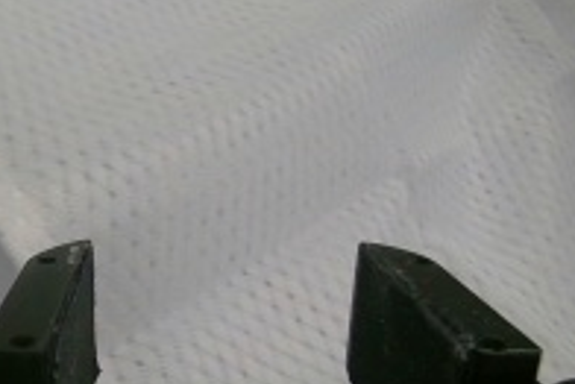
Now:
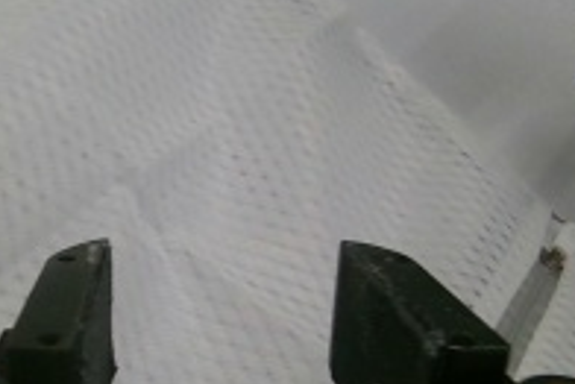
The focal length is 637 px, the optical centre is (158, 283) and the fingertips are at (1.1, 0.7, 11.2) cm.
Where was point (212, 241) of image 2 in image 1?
[463, 246]
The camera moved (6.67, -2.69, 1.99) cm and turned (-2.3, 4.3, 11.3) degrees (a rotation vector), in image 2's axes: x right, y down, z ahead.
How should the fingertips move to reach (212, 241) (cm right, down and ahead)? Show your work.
Same point in image 1: (463, 246)
Lens distortion: small
With the camera's turn undone = (463, 246) rotated by (2.3, -4.3, -11.3) degrees = (393, 169)
Disparity in x = 393 - 212 = 181 px
Pixels from centre = 393 - 158 = 235 px
Depth = (focal length * move right - pixels from centre * move ahead) / disparity = (637 * 6.67 - 235 * 1.99) / 181 = (4248.79 - 467.65) / 181 = 3781.14 / 181 = 20.9 cm
Right of the camera = (x - centre x) * depth / focal length = (212 - 158) * 20.9 / 637 = 1.8 cm
Down from the camera = (y - centre y) * depth / focal length = (241 - 283) * 20.9 / 637 = -1.4 cm
From the fingertips = (right, down, depth) - fingertips = (1.8, -1.4, 20.9) - (1.1, 0.7, 11.2) = (0.7, -2.1, 9.7) cm
If I closed now, would that point be between the fingertips? no
